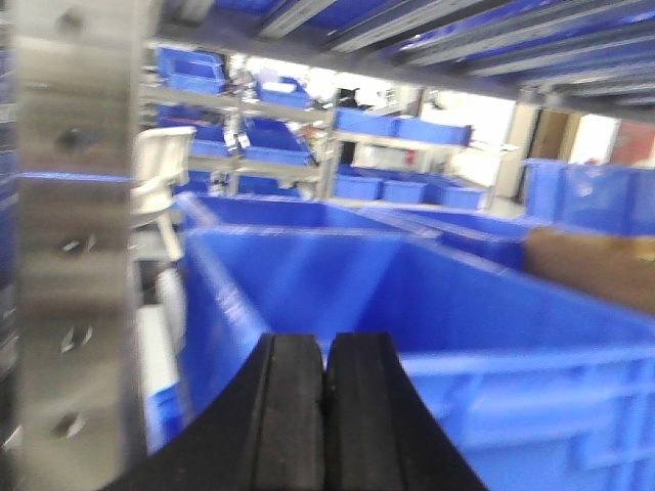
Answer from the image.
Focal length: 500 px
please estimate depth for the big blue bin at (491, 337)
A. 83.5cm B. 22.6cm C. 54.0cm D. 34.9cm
C
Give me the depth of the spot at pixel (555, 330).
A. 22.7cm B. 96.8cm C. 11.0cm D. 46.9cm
D
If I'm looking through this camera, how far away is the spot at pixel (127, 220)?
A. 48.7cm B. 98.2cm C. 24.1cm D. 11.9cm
C
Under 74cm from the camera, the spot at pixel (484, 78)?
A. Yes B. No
B
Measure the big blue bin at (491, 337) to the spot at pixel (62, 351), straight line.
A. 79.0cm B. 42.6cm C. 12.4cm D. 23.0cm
B
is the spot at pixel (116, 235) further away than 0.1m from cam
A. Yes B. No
A
